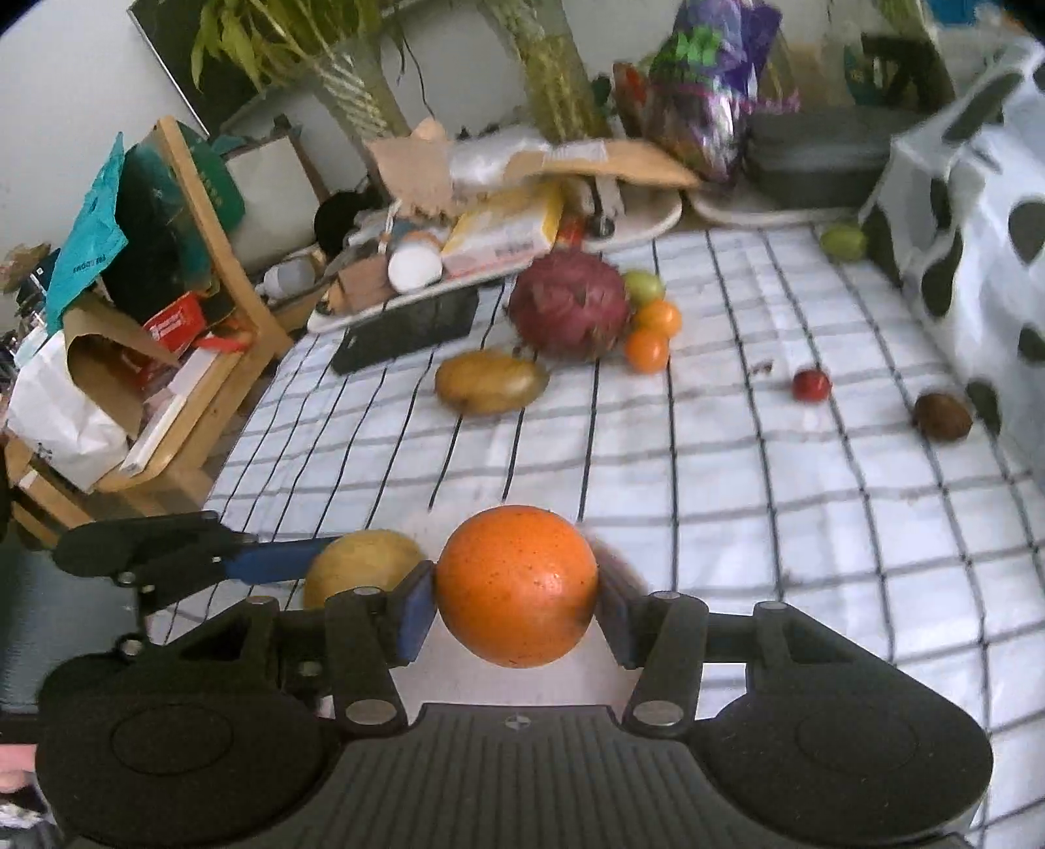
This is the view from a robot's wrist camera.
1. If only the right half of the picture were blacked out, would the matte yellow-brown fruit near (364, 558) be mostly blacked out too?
no
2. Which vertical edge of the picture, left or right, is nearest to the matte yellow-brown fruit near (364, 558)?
left
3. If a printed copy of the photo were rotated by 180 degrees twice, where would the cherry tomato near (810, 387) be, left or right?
right
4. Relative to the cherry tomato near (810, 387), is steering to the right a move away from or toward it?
toward
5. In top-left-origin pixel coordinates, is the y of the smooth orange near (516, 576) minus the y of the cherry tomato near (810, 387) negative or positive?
positive
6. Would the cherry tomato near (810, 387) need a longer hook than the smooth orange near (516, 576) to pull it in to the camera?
yes
